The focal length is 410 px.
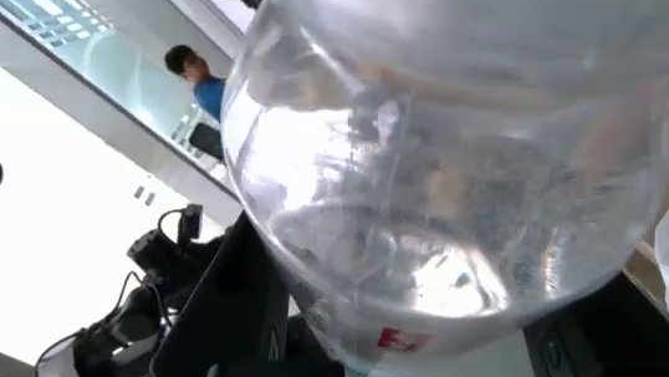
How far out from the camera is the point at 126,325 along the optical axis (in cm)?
62.1

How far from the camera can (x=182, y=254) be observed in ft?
2.077

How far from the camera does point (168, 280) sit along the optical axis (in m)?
0.627

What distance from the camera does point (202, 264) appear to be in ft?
2.093

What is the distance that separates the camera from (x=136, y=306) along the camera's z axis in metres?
0.628

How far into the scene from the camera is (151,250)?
0.617 m

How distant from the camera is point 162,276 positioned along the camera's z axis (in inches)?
24.64

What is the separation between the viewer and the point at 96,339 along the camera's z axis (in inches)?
25.05
